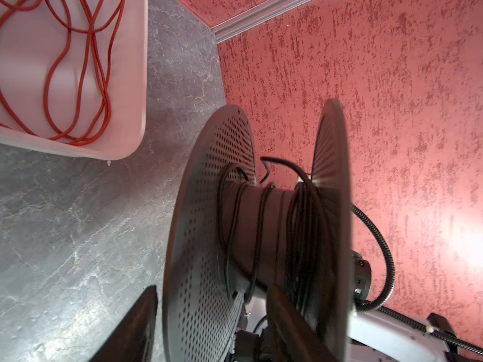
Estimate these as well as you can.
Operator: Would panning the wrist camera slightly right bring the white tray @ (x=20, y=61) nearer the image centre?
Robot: no
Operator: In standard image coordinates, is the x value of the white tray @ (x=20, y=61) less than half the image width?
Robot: yes
